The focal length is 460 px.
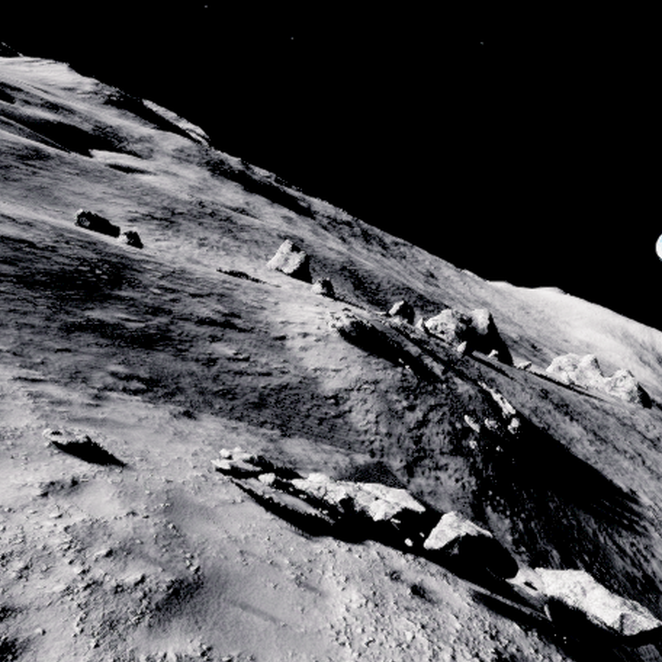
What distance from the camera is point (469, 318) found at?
68100 millimetres

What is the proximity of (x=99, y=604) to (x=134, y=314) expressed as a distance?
44.5 ft

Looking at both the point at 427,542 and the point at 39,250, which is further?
the point at 39,250

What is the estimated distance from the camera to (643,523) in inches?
1028

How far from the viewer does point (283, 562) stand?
5782 millimetres

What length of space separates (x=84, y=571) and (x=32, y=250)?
52.7ft

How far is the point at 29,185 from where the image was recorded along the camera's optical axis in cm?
5470

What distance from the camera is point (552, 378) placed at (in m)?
76.6

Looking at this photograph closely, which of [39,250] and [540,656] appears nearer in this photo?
[540,656]

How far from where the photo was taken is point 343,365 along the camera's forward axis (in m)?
22.7

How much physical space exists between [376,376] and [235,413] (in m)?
11.3

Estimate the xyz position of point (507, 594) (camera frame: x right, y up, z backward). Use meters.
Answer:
(2.60, -3.78, -6.97)

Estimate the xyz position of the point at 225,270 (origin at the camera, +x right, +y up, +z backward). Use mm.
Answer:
(-8080, 4924, -37565)

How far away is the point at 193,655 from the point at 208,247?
62.9 metres

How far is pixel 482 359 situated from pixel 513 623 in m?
48.9

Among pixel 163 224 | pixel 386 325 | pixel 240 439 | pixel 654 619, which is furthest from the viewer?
pixel 163 224

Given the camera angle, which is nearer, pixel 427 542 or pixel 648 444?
pixel 427 542

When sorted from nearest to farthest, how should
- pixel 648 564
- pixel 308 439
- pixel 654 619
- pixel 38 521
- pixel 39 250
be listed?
1. pixel 38 521
2. pixel 654 619
3. pixel 308 439
4. pixel 39 250
5. pixel 648 564

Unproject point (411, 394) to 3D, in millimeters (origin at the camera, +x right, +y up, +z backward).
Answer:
(4187, -3094, -23582)

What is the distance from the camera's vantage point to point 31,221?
21395 mm

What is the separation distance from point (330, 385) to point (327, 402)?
5.86ft

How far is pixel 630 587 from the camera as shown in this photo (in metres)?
17.6

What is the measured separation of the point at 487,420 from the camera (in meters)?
24.2
